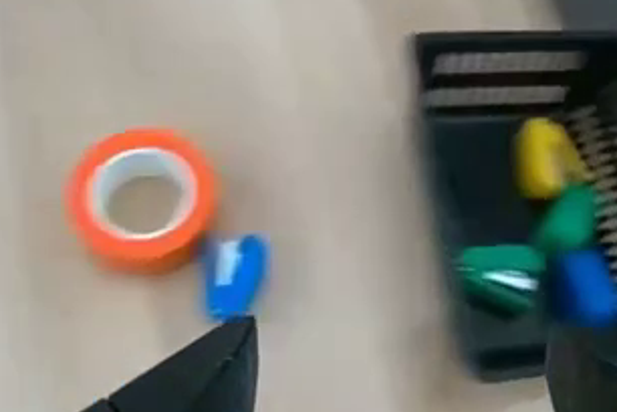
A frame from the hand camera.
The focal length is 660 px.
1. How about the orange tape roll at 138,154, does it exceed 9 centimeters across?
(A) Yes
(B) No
B
